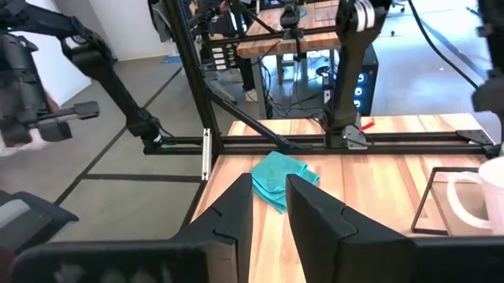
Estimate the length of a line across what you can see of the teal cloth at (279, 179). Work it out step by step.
Physical size ≈ 15.0 cm
Endpoints: (260, 197), (300, 162)
Size in the image = sqrt((300 - 260)^2 + (197 - 162)^2) = 53 px
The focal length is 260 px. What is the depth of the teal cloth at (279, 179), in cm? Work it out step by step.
Distance = focal length * physical size / size in the image = 260 * 15.0 / 53 = 73.6 cm
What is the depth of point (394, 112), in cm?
231.4
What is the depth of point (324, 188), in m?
0.653
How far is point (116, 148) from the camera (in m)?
2.517
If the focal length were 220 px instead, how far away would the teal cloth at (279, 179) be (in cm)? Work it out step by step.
Distance = focal length * physical size / size in the image = 220 * 15.0 / 53 = 62.3 cm
